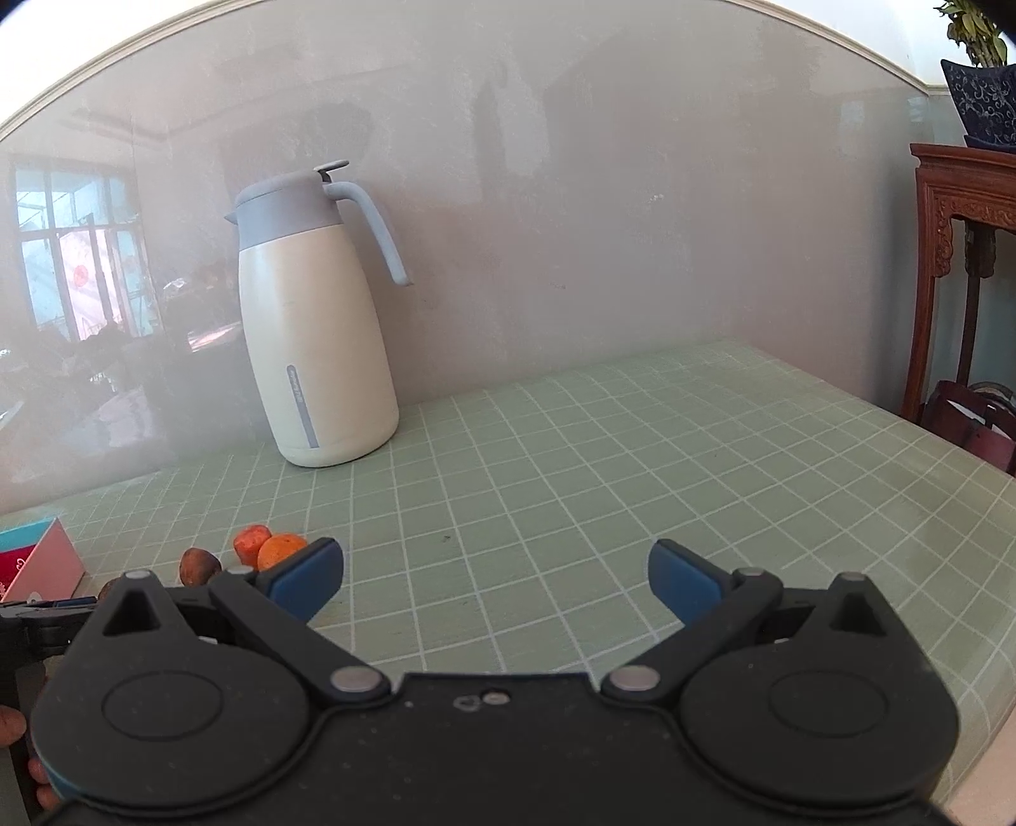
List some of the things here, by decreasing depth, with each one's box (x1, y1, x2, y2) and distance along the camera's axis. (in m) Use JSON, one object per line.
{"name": "white thermal jug", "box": [226, 161, 410, 467], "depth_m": 0.375}
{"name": "orange fruit", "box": [233, 525, 272, 568], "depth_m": 0.287}
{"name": "brown round fruit", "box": [179, 548, 222, 587], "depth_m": 0.262}
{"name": "orange fruit", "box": [257, 534, 308, 571], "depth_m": 0.258}

